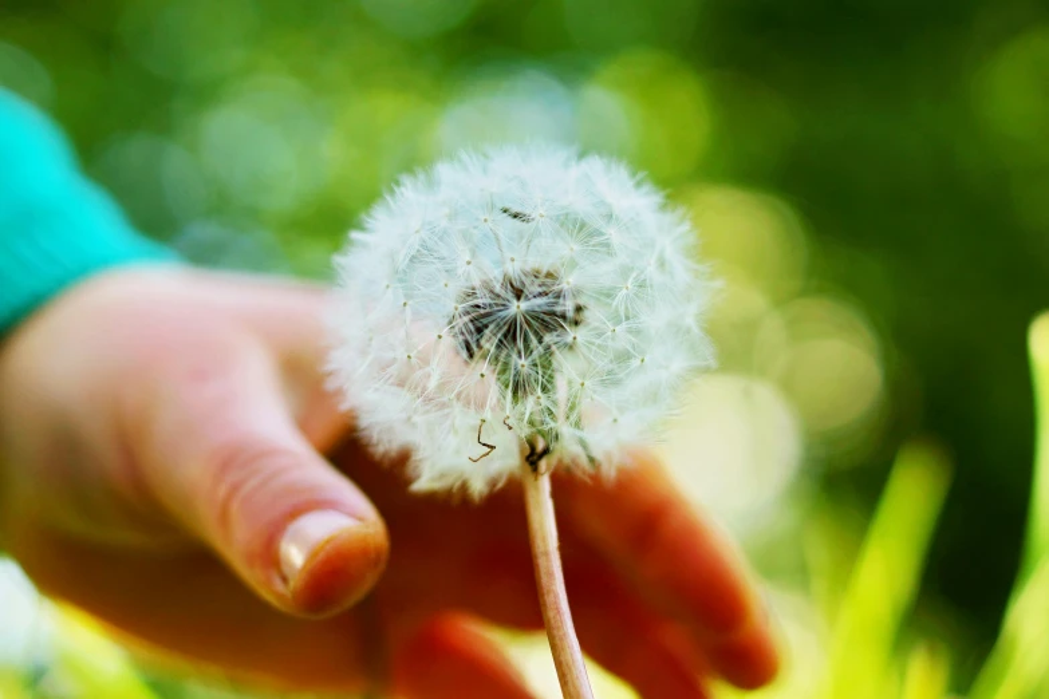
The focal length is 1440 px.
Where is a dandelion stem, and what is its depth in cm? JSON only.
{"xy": [553, 584], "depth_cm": 15.5}
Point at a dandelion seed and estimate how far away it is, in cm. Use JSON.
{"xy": [517, 316], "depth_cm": 16.6}
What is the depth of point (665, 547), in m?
0.247
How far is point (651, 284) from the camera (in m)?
0.175
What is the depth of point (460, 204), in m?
0.172
